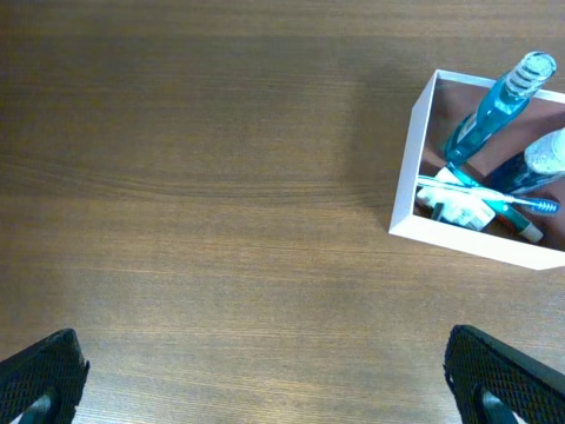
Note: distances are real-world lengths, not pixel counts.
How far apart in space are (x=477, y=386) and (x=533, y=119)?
21.08 inches

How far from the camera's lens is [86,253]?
511mm

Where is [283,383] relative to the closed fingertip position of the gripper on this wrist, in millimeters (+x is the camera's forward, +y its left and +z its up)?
(368, -4, -174)

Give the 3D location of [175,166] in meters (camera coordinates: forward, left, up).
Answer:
(0.542, 0.153, 0.065)

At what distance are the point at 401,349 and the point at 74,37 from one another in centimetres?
67.8

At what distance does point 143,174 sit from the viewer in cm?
54.0

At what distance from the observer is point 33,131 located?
564 millimetres

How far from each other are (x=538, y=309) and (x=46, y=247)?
64.8 cm

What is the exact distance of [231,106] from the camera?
1.856ft

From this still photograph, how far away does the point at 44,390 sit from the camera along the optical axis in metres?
0.078

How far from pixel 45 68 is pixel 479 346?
71.0cm

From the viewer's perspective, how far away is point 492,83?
1.513 ft

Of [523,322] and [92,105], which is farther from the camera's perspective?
[92,105]

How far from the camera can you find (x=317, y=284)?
494 millimetres

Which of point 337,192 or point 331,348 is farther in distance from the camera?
point 337,192

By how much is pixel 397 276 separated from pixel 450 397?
0.499 ft

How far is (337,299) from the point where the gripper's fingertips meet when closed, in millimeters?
407

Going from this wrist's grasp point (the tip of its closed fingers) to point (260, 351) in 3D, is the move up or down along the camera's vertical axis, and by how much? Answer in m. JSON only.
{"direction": "down", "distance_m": 0.139}

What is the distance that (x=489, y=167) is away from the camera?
1.736 ft

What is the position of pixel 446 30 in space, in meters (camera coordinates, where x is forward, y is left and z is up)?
(0.592, -0.252, 0.280)

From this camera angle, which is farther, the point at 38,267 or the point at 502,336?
the point at 38,267

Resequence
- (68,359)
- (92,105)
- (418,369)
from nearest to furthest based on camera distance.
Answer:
1. (68,359)
2. (418,369)
3. (92,105)

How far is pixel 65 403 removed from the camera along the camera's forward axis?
86mm

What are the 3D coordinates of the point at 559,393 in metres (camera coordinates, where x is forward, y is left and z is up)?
(0.063, -0.045, -0.030)

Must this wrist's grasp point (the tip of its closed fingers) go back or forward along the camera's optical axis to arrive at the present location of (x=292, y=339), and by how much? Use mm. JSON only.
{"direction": "forward", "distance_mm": 381}

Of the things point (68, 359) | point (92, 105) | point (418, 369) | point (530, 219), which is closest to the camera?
point (68, 359)

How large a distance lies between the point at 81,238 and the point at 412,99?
50.9cm
